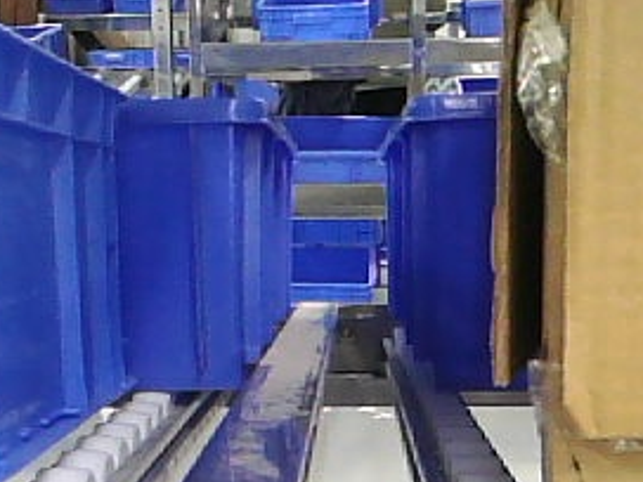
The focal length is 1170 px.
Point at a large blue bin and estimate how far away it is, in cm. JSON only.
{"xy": [206, 209], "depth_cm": 67.5}
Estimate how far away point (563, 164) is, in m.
0.350
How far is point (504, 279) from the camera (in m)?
0.375
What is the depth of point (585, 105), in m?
0.344
